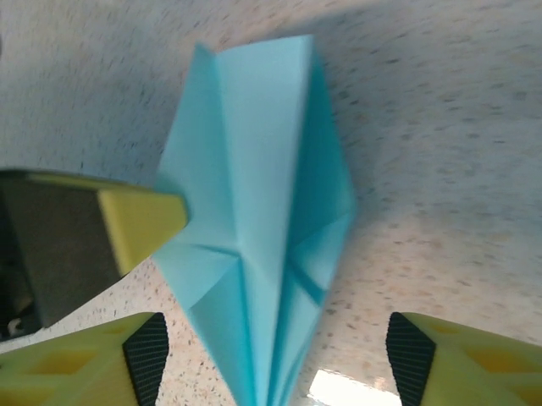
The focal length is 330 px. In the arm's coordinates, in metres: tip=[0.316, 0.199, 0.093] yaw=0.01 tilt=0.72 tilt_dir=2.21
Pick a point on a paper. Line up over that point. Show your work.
Paper: at (252, 160)
Spot straight below the gripper: (353, 289)
Gap right in the image ≈ -0.038 m
Gap up in the image ≈ 0.064 m
Image right, in the arm's axes = (cos(yaw), sin(yaw)) = (cos(0.01), sin(0.01)) = (1.000, 0.010)
Image up, in the arm's axes = (-sin(yaw), cos(yaw)) = (-0.010, 1.000)
Move = gap right · image right + gap up · image up = -0.038 · (1.000, 0.010) + 0.064 · (-0.010, 1.000) = (-0.039, 0.064) m
Target = tip + move = (0.316, 0.199) + (-0.039, 0.064) = (0.277, 0.263) m
Distance to move = √((-0.039)² + 0.064²) = 0.075 m
Lined up already (within 0.02 m)? 0.075 ≥ 0.02, so no
